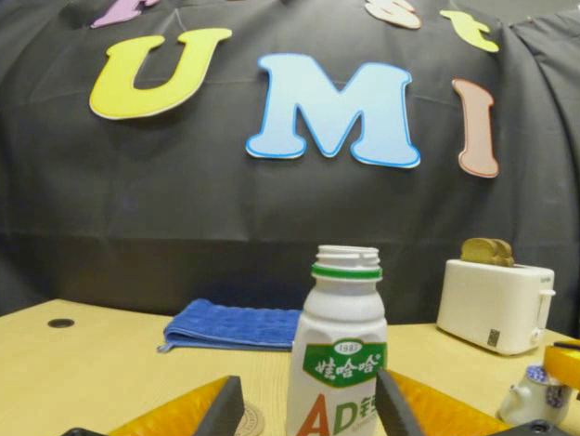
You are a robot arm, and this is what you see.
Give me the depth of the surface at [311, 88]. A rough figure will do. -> 59 cm.
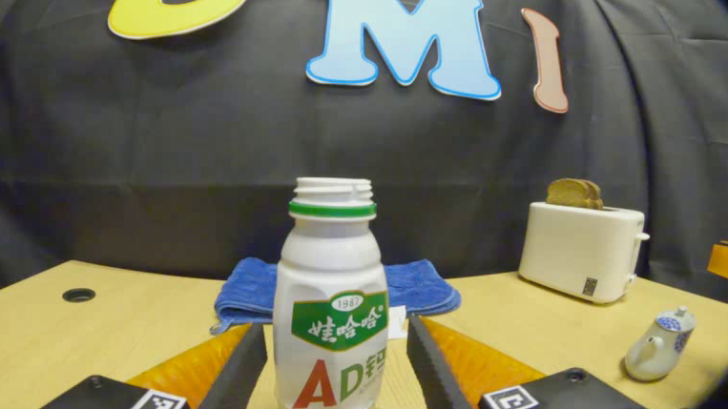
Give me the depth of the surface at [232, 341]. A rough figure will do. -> 12 cm.
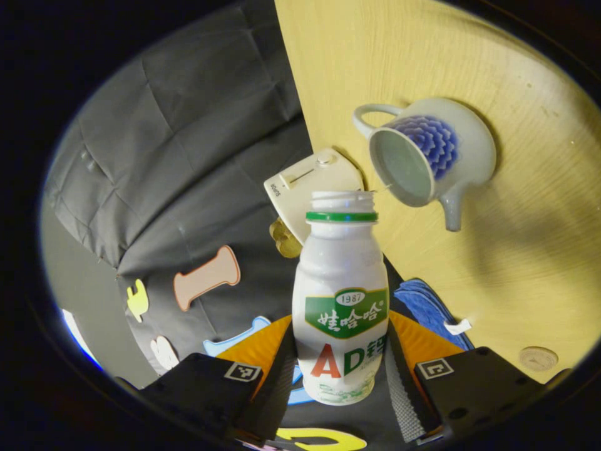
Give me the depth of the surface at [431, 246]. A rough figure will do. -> 27 cm.
